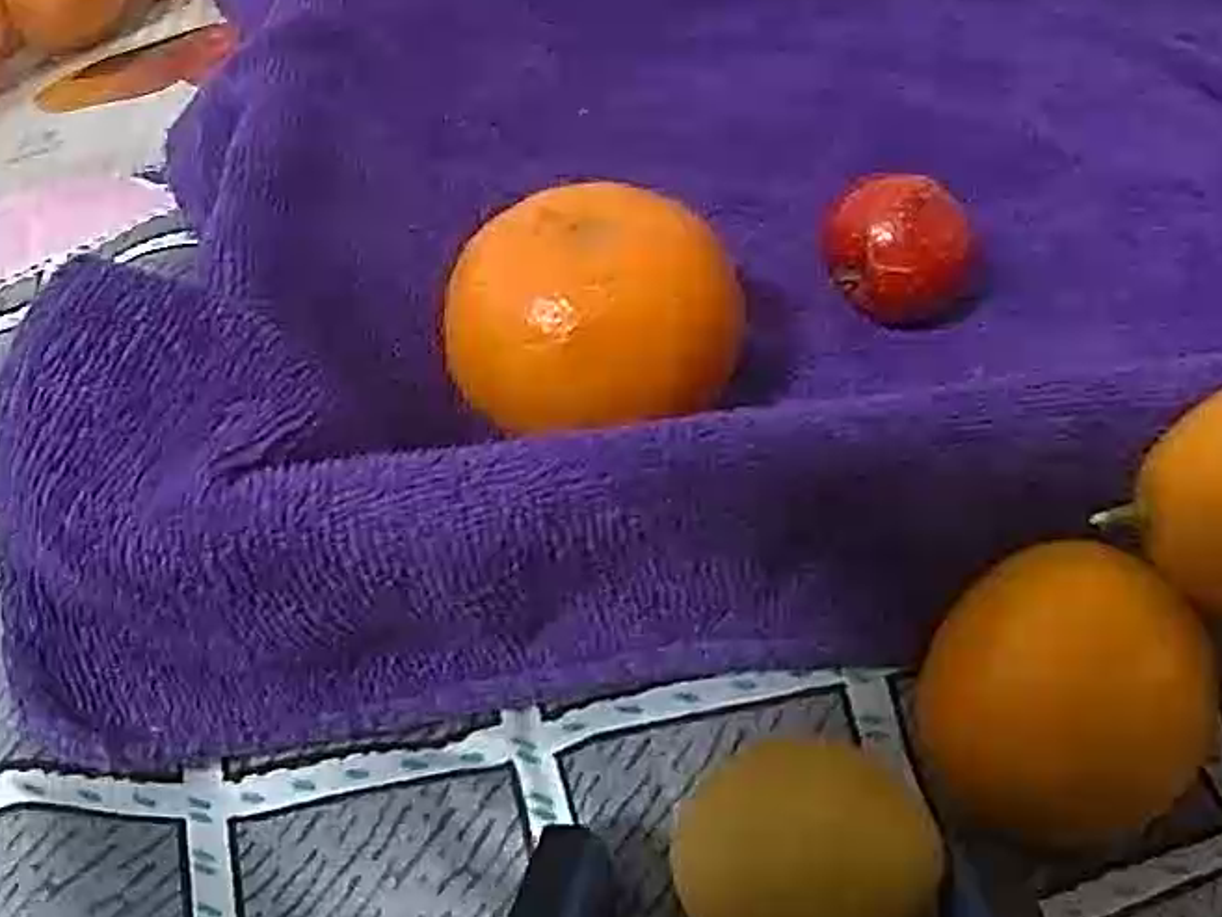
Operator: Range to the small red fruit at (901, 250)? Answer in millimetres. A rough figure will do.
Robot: 172
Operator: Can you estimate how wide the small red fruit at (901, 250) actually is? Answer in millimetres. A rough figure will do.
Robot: 24
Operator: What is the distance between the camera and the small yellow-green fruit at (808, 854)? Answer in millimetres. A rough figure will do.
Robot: 109
